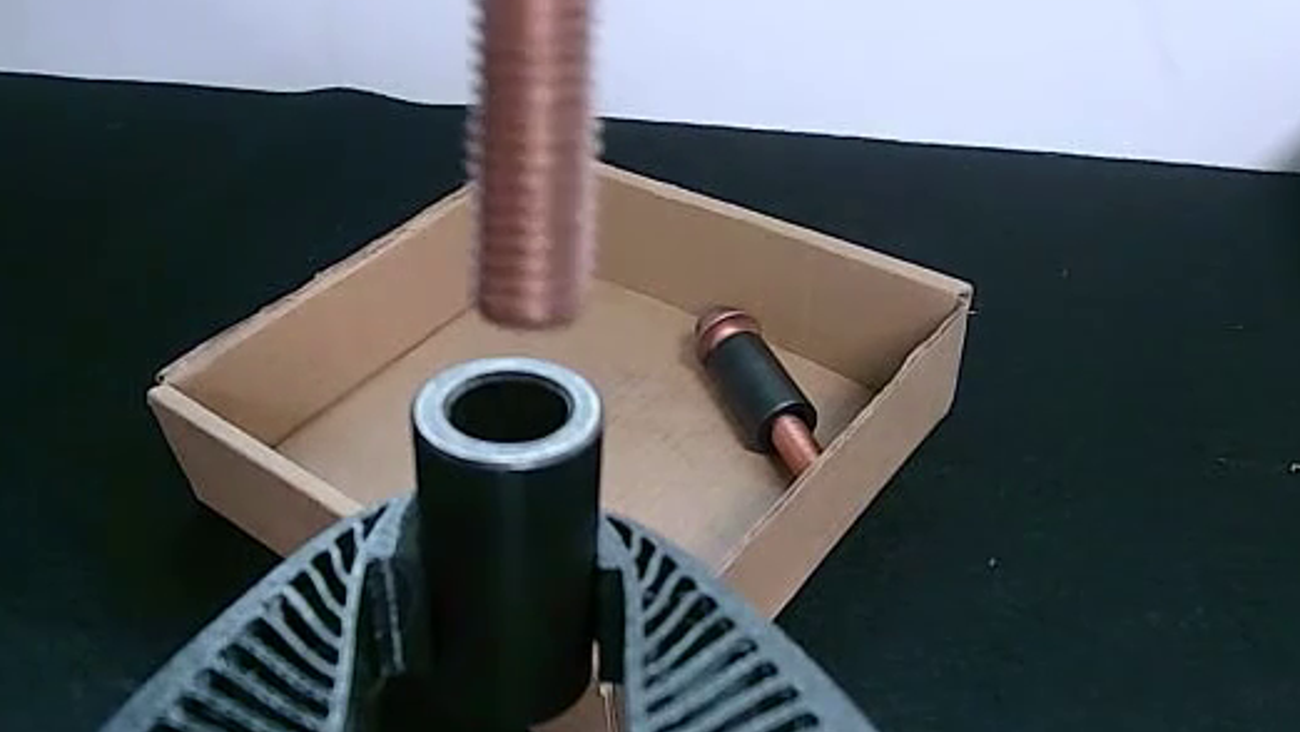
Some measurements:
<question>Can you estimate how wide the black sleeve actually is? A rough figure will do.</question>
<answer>2cm.</answer>
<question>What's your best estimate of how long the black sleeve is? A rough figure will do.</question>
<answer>4cm.</answer>
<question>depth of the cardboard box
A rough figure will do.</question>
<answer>37cm.</answer>
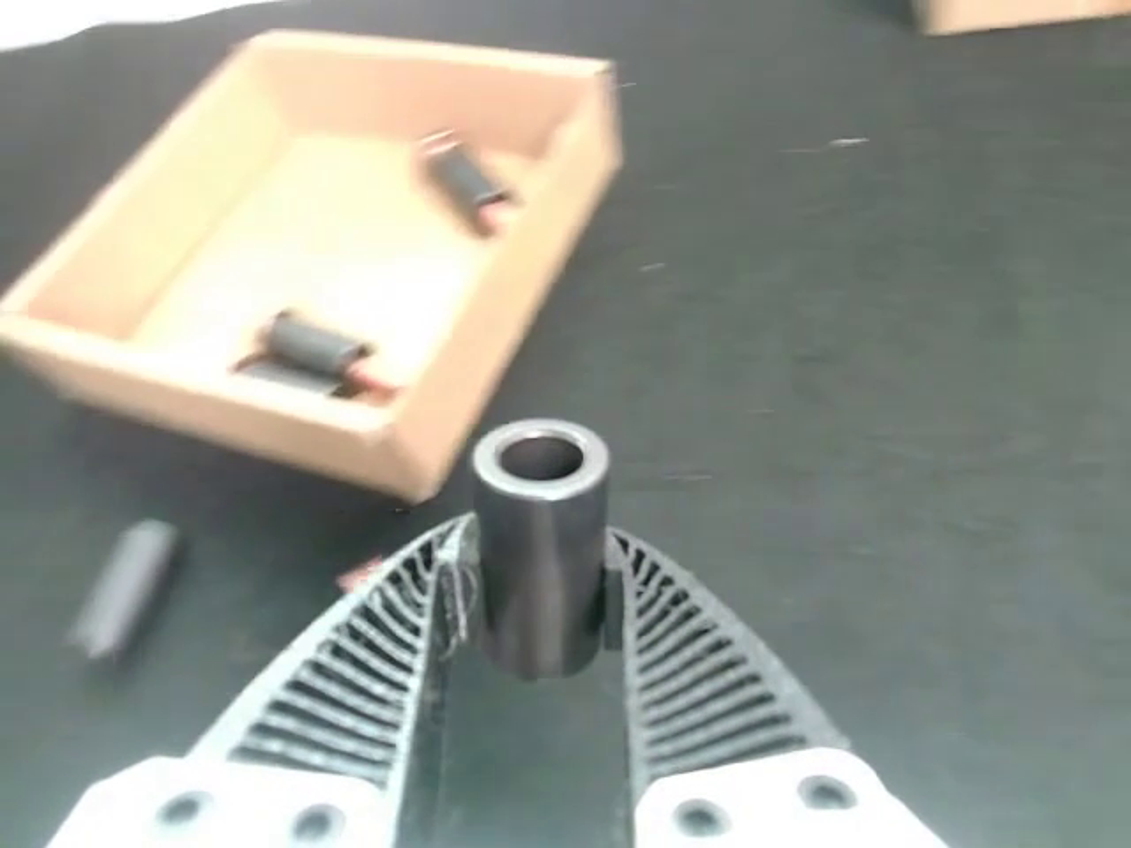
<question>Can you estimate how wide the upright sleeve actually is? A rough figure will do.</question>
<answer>2cm.</answer>
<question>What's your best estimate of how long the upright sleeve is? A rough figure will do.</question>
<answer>4cm.</answer>
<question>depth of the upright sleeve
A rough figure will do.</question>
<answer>11cm.</answer>
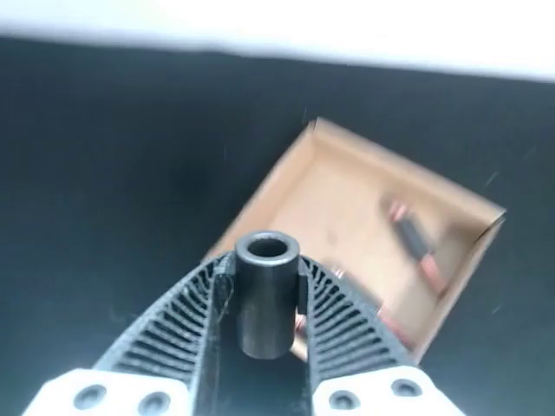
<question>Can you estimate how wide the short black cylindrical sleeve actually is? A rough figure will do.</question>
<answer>2cm.</answer>
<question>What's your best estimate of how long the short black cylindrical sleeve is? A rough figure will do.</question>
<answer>4cm.</answer>
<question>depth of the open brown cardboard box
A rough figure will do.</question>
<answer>36cm.</answer>
